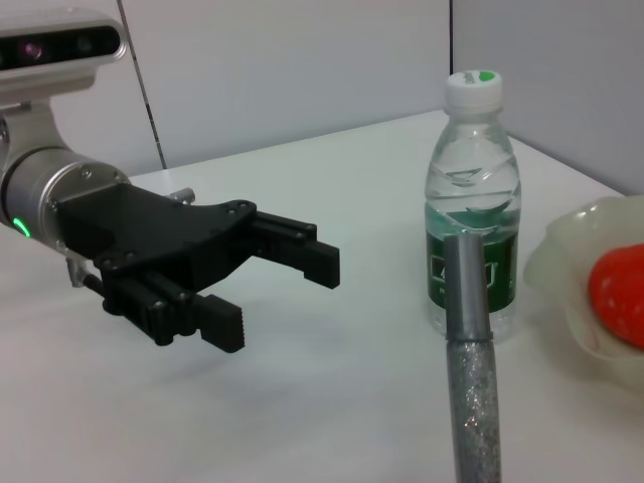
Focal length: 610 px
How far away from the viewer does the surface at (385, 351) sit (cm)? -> Around 42.6 cm.
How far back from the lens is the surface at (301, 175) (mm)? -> It's 712 mm away.
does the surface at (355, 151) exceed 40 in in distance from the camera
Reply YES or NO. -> NO.
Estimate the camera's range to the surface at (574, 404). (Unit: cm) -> Approximately 36.7 cm.
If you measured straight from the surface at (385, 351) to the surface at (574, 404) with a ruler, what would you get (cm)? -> My estimate is 12.3 cm.
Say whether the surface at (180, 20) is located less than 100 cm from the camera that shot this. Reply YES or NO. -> YES.
